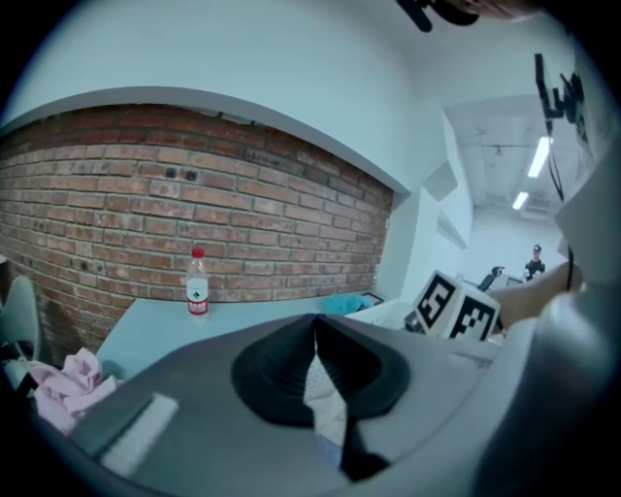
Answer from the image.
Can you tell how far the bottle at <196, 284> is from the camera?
~33.4 cm

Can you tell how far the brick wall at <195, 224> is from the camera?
~40.7 cm

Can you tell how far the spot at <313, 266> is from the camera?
~66.9 cm

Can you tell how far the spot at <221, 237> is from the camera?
~45.7 cm

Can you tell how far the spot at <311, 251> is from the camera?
~65.1 cm

